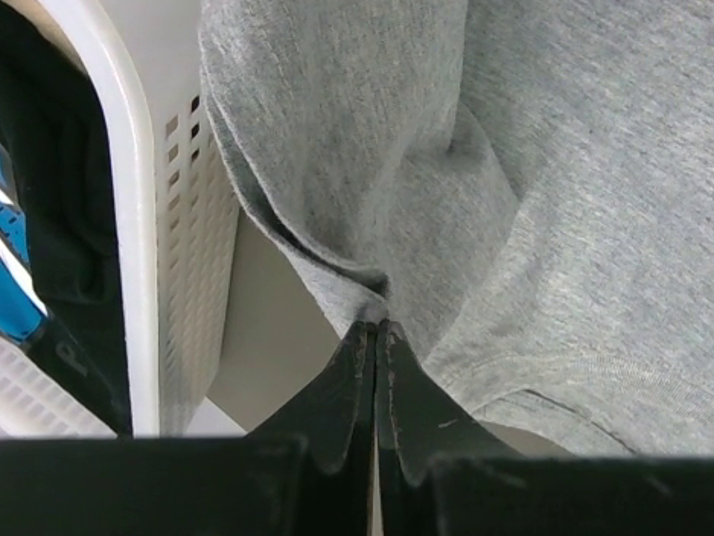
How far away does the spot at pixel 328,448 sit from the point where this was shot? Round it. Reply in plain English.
The distance from the camera to the spot at pixel 328,448 is 7 cm.
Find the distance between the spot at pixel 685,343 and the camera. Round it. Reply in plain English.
From where the picture was taken, the spot at pixel 685,343 is about 21 cm away.
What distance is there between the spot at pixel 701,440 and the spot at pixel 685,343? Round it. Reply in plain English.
Taking depth into account, the spot at pixel 701,440 and the spot at pixel 685,343 are 5 cm apart.
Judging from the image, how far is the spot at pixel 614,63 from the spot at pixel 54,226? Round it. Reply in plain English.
The distance from the spot at pixel 614,63 to the spot at pixel 54,226 is 19 cm.
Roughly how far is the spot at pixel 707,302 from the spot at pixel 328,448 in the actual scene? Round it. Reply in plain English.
Measured point to point, the spot at pixel 707,302 and the spot at pixel 328,448 are 17 cm apart.
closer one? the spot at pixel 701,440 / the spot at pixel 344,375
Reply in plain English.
Looking at the spot at pixel 701,440 and the spot at pixel 344,375, the camera sits closer to the spot at pixel 344,375.
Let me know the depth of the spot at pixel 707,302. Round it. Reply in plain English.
The range from the camera to the spot at pixel 707,302 is 20 cm.
